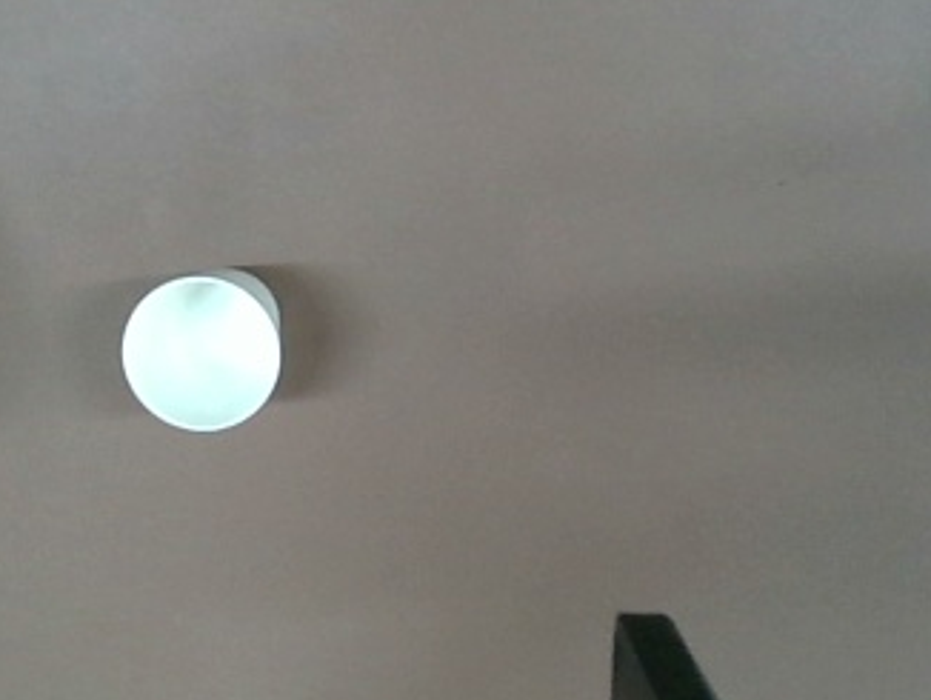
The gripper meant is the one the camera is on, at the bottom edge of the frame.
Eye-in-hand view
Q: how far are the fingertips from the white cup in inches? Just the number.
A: 14.8
